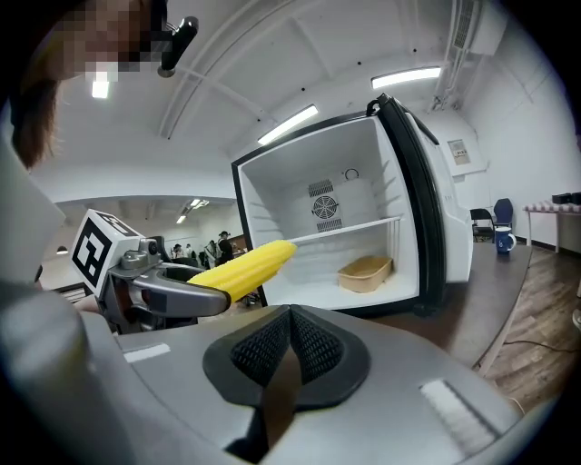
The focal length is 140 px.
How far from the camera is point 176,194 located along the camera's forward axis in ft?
7.082

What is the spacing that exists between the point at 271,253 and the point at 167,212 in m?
5.611

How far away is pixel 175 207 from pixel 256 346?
567.1 centimetres

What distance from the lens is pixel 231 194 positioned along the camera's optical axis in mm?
3402

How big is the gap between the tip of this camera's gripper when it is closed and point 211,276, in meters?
0.088

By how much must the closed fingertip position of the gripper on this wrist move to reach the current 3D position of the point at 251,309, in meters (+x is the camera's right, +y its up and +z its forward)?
(-0.145, -0.250, 0.379)

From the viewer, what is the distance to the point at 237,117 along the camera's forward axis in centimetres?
220.7

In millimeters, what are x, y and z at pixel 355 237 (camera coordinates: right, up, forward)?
(236, -20, 474)

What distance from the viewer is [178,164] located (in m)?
2.194

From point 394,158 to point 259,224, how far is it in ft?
1.269

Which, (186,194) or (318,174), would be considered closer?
(318,174)

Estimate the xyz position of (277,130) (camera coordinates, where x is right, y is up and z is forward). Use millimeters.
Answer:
(-260, 1957, 2279)

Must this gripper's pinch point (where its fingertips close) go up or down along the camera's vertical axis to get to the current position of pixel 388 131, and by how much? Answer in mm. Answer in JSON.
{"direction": "up", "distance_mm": 282}

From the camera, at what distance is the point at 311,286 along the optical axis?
466 mm

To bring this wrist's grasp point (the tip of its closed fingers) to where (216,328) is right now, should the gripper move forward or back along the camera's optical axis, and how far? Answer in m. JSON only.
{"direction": "back", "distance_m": 0.048}

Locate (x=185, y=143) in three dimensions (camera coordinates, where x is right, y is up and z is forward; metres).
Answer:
(-2.343, 1.984, 2.288)

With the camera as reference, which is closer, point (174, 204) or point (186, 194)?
point (186, 194)

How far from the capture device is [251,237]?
364 millimetres

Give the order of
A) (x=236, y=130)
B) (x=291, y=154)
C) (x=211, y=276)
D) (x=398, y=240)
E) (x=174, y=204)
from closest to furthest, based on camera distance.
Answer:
(x=211, y=276) < (x=398, y=240) < (x=291, y=154) < (x=236, y=130) < (x=174, y=204)

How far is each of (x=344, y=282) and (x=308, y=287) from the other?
0.145 meters

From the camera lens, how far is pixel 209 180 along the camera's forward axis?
284.8cm

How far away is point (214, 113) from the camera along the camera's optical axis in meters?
1.907

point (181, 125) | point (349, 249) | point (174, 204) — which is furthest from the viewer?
point (174, 204)

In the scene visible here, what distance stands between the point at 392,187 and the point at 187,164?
11.521 ft

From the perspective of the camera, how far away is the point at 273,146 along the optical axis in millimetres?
332

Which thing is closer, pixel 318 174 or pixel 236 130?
pixel 318 174

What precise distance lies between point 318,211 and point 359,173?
20.9 cm
